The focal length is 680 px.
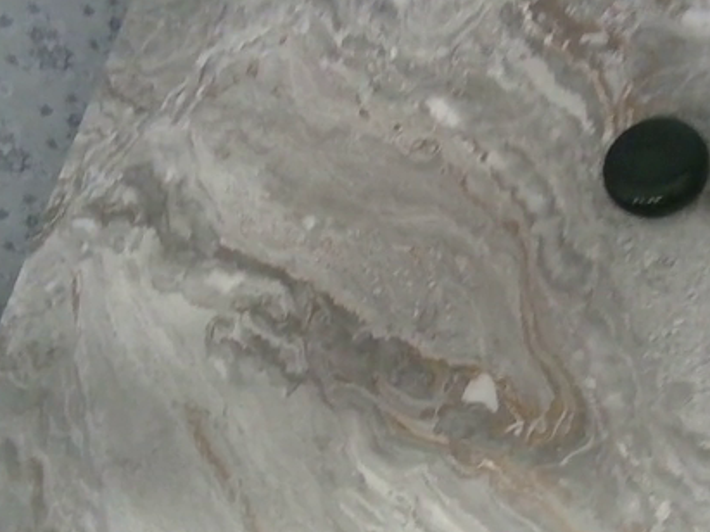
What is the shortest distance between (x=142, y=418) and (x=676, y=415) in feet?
1.22

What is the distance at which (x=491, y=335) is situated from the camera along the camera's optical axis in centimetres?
35.0

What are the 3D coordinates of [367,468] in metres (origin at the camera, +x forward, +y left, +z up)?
(0.369, -0.007, -0.113)

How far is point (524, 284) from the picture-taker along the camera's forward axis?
348mm

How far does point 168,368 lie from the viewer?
1.644 feet

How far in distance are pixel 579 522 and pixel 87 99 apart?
0.68 meters

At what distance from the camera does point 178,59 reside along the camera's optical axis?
63.4 cm

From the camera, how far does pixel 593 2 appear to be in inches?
15.04

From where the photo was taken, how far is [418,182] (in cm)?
41.6

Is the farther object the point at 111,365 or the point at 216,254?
the point at 111,365

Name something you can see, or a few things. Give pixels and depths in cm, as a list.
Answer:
- disc (655,166): 30.6 cm

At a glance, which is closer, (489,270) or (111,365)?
(489,270)

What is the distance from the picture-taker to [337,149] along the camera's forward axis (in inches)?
18.47

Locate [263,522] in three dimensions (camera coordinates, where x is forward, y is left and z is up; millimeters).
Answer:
(400, 55, -154)

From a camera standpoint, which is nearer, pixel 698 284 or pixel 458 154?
pixel 698 284

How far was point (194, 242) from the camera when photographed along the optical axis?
1.744 ft

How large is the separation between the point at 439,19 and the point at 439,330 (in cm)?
21.2

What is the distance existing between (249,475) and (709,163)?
1.026 ft
